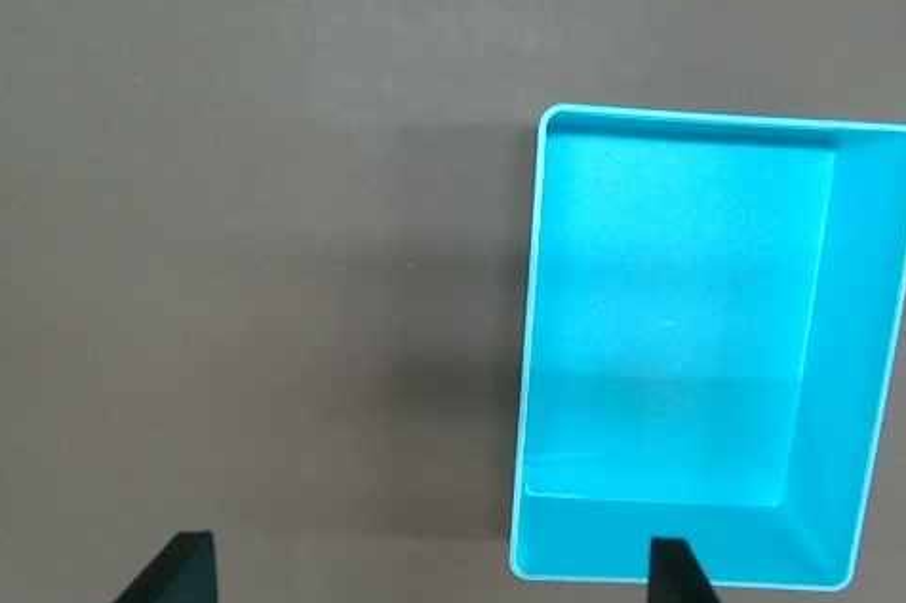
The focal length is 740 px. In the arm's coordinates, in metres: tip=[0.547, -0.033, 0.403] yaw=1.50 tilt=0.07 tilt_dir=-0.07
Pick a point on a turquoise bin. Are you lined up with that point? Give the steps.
Turquoise bin: at (722, 255)
Going straight down, the gripper lands at: (468, 270)
Error right in the image: about 0.193 m
Error up in the image: about 0.010 m
Image right, in the arm's axes = (cos(yaw), sin(yaw)) = (cos(1.50), sin(1.50)) = (0.071, 0.997)
Image up, in the arm's axes = (-sin(yaw), cos(yaw)) = (-0.997, 0.071)
Move = error right * image right + error up * image up = 0.193 * (0.071, 0.997) + 0.010 * (-0.997, 0.071) = (0.004, 0.193) m
Target = tip + move = (0.547, -0.033) + (0.004, 0.193) = (0.551, 0.160) m
Distance to move = sqrt(0.004^2 + 0.193^2) = 0.193 m
Lined up (within 0.02 m)? 0.193 >= 0.02, so no
